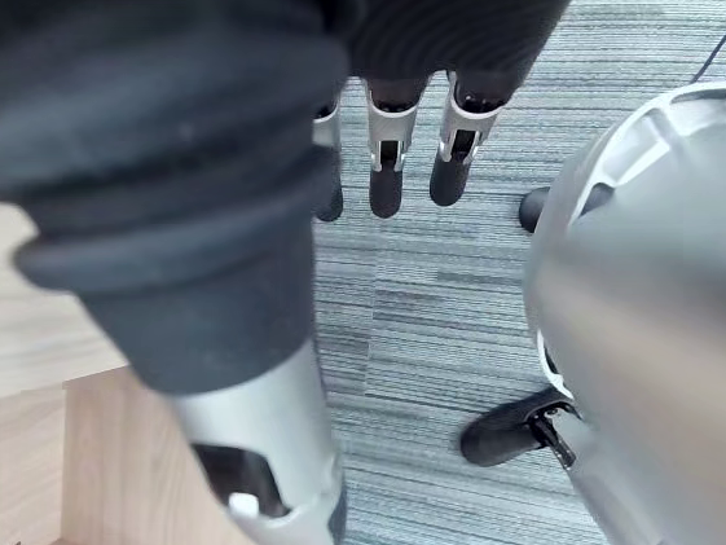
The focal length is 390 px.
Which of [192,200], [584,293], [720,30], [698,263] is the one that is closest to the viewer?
[192,200]

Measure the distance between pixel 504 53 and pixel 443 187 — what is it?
0.438 feet

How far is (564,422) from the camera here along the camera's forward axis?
490 mm

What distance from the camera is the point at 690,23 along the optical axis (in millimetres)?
543

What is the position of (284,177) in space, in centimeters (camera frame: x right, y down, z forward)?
(-0.9, -1.1, 4.7)

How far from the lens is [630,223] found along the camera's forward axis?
13.8 cm

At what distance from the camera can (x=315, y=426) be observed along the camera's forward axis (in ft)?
0.21

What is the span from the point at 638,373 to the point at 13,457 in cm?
73.3

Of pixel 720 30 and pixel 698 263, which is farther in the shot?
pixel 720 30

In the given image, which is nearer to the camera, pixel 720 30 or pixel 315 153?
pixel 315 153

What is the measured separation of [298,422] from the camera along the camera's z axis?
6.0 cm

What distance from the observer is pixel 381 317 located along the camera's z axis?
0.60m

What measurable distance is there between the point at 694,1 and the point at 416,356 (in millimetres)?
587

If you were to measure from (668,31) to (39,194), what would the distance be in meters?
0.73

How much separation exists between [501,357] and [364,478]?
278mm

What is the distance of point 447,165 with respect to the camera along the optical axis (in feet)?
0.57

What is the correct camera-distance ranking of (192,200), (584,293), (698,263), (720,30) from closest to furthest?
(192,200) → (698,263) → (584,293) → (720,30)

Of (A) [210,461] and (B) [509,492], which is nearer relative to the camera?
(A) [210,461]

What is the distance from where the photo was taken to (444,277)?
0.58 meters

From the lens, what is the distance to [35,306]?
0.611ft

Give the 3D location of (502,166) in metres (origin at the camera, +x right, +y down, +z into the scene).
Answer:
(0.194, -0.147, 0.576)

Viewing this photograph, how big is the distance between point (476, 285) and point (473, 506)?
325mm

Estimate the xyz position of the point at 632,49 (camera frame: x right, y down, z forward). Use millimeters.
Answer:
(350, -290, 555)
